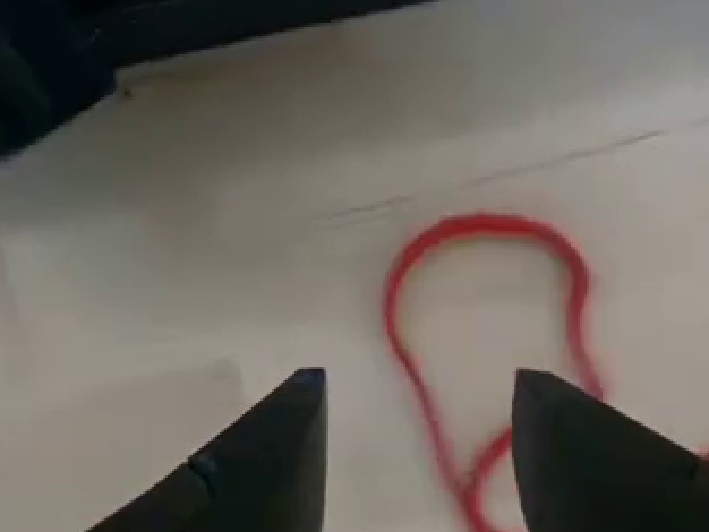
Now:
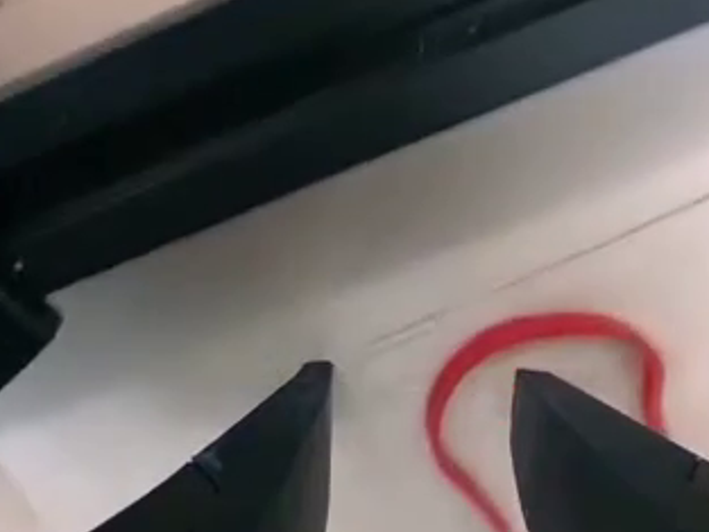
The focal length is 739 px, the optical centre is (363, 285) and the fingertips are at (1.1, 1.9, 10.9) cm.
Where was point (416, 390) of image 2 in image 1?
[377, 267]
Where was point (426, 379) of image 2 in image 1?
[388, 259]
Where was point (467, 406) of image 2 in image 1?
[417, 288]
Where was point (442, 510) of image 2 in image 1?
[384, 386]
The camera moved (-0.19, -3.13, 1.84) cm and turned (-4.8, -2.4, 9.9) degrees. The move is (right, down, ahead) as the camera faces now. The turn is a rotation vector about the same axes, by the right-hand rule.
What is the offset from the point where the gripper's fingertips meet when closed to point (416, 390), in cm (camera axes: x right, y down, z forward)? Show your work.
In image 1: (377, 267)
Lens distortion: small
Corrected for the turn = (377, 267) rotated by (4.8, 2.4, -9.9) degrees = (399, 200)
Disparity in y = 200 - 390 = -190 px
Pixels from centre = 200 - 285 = -85 px
Depth = (focal length × move down - pixels from centre × move ahead) / disparity = (739 × (-3.13) - (-85) × 1.84) / (-190) = (-2313.07 - (-156.4)) / (-190) = -2156.67 / (-190) = 11.4 cm
Right of the camera = (x - centre x) × depth / focal length = (416 - 363) × 11.4 / 739 = 0.8 cm
Down from the camera = (y - centre y) × depth / focal length = (390 - 285) × 11.4 / 739 = 1.6 cm
Offset = (right, down, depth) - fingertips = (0.8, 1.6, 11.4) - (1.1, 1.9, 10.9) = (-0.3, -0.3, 0.5) cm
Between the fingers? yes
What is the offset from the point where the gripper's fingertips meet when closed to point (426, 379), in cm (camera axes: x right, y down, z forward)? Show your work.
In image 1: (388, 259)
Lens distortion: small
Corrected for the turn = (388, 259) rotated by (4.8, 2.4, -9.9) degrees = (409, 190)
Disparity in y = 190 - 379 = -189 px
Pixels from centre = 190 - 285 = -95 px
Depth = (focal length × move down - pixels from centre × move ahead) / disparity = (739 × (-3.13) - (-95) × 1.84) / (-189) = (-2313.07 - (-174.8)) / (-189) = -2138.27 / (-189) = 11.3 cm
Right of the camera = (x - centre x) × depth / focal length = (426 - 363) × 11.3 / 739 = 1.0 cm
Down from the camera = (y - centre y) × depth / focal length = (379 - 285) × 11.3 / 739 = 1.4 cm
Offset = (right, down, depth) - fingertips = (1.0, 1.4, 11.3) - (1.1, 1.9, 10.9) = (-0.1, -0.5, 0.4) cm
Between the fingers? maybe
